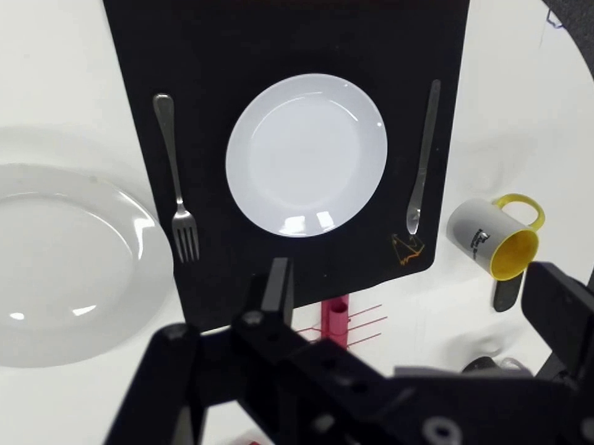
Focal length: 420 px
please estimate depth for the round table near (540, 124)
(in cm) I'd estimate 58.1 centimetres.
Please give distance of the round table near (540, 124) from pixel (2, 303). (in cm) 69.4 centimetres or so.
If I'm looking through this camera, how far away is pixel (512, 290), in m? It's about 0.735 metres away.
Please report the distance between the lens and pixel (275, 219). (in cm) 49.7 centimetres or so.
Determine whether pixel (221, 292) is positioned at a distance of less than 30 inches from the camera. yes
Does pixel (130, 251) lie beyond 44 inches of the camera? no
